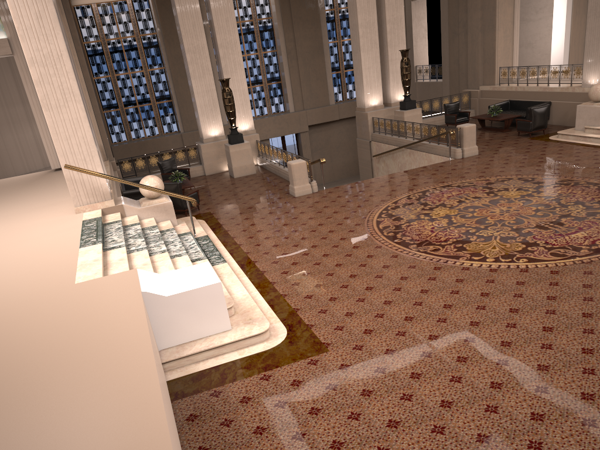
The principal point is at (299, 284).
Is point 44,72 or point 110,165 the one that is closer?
point 44,72

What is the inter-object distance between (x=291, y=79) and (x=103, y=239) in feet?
57.0

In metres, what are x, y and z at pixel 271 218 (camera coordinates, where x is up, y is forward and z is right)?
(1.42, 11.23, -0.62)

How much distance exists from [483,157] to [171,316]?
10421 millimetres

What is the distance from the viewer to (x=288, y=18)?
22.5 meters

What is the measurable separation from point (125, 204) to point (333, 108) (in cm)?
1627

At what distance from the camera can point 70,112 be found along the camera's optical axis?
30.8ft

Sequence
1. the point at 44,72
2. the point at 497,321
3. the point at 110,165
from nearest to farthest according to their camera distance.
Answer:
the point at 497,321 → the point at 44,72 → the point at 110,165

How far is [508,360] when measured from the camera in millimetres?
5369

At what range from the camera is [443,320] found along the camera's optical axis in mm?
6286

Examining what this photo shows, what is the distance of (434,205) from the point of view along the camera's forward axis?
1051cm

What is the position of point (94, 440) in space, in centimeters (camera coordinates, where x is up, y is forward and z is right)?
(-108, 358, -143)

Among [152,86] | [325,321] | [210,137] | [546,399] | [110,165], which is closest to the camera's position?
[546,399]

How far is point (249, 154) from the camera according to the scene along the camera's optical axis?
1562cm

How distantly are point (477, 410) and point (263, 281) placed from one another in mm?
4240

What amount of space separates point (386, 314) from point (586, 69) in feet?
41.7

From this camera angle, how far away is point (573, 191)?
33.0 feet

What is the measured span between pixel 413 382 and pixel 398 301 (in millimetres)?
1835

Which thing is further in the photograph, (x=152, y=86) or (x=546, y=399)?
(x=152, y=86)

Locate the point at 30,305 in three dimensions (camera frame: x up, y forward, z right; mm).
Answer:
(-248, 6020, -3146)

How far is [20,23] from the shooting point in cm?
867

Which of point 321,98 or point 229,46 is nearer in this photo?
point 229,46

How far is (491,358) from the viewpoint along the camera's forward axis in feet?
17.8
